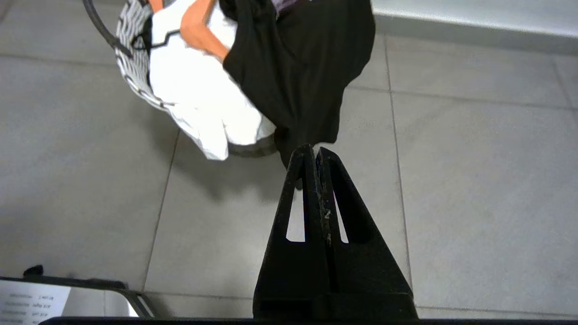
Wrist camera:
Camera distance of the spot at (67, 51)?
a: 16.4 in b: 32.4 in
b
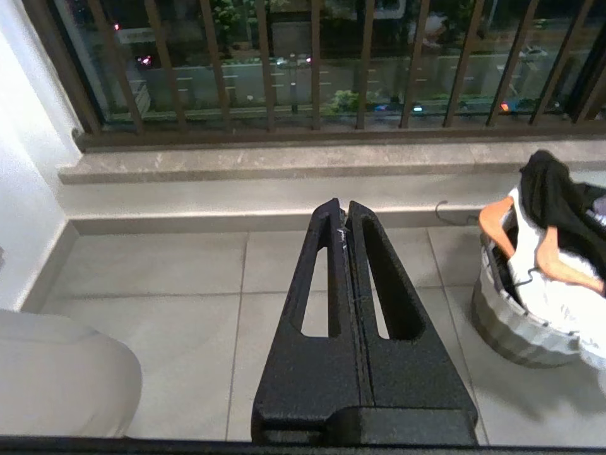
Camera distance of the spot at (528, 311)?
a: 54.9 in b: 182.7 in c: 30.1 in d: 100.2 in
c
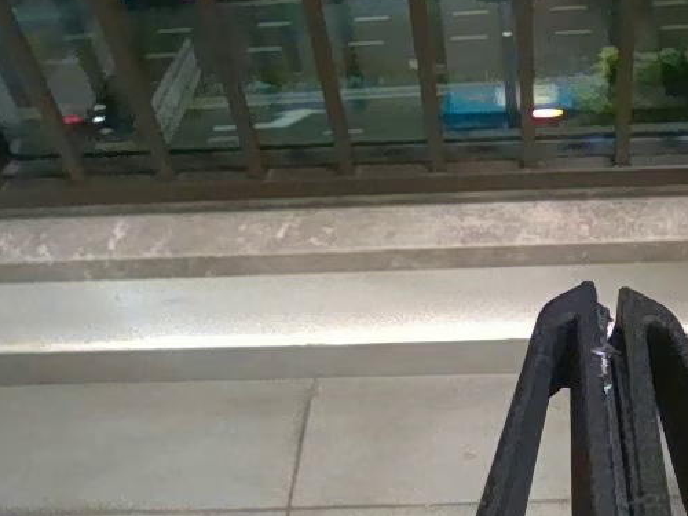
Camera distance of the spot at (277, 498)?
a: 50.0 in b: 97.2 in
a
